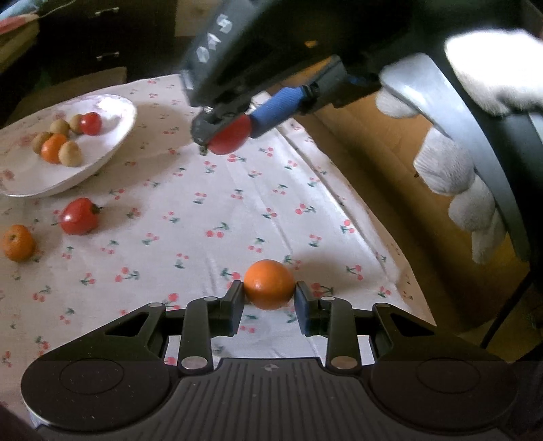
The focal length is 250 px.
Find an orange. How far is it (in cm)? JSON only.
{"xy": [268, 284], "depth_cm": 14.1}
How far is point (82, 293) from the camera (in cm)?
14.4
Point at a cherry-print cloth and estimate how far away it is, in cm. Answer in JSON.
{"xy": [185, 221], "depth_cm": 19.8}
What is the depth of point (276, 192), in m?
0.23
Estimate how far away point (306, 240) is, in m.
0.21
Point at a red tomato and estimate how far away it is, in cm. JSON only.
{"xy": [78, 218], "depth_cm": 15.5}
